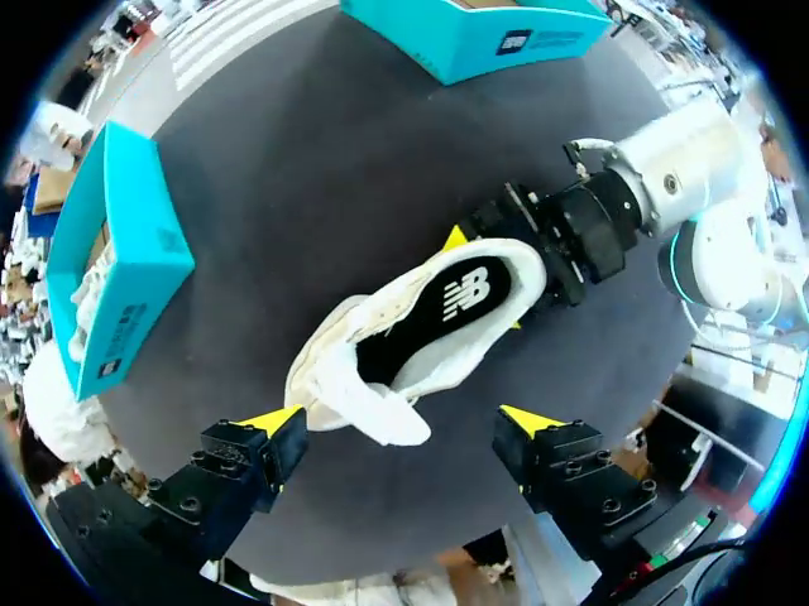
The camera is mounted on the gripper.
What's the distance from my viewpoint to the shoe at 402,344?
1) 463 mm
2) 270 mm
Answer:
2)
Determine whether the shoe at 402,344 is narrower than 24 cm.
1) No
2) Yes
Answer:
2)
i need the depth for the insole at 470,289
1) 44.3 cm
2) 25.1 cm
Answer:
2)
